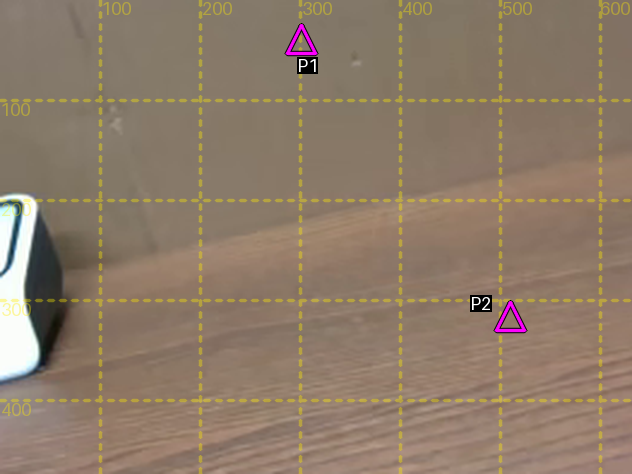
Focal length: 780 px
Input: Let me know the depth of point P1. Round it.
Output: 0.59 meters.
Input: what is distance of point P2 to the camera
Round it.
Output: 0.45 meters.
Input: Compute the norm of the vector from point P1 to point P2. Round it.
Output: 0.27 meters.
